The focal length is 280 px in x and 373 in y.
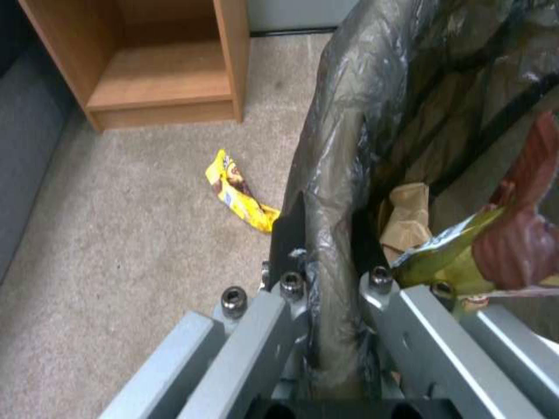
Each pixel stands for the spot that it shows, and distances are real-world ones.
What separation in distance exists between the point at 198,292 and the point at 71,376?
0.229 metres

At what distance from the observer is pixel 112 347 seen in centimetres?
49.9

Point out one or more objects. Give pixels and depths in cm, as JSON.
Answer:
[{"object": "yellow wrapper", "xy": [239, 195], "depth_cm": 59.0}]

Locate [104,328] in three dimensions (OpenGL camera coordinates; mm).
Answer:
(-318, -157, -515)

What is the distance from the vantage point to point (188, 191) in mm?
650

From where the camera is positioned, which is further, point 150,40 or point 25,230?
point 150,40

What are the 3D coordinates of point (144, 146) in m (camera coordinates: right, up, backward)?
(-0.345, 0.127, -0.727)

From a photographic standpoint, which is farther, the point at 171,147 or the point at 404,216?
the point at 171,147

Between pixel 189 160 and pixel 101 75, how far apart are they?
1.062ft

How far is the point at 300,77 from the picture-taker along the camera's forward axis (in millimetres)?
814

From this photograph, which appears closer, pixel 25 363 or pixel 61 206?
pixel 25 363

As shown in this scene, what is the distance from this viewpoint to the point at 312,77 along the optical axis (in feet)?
2.658

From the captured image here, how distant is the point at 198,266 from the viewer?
0.562 metres

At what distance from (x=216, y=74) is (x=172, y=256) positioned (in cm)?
37.2

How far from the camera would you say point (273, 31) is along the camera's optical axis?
3.021 ft

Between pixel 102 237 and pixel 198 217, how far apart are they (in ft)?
0.675

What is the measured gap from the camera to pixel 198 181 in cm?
66.3

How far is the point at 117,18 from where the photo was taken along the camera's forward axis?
839 mm
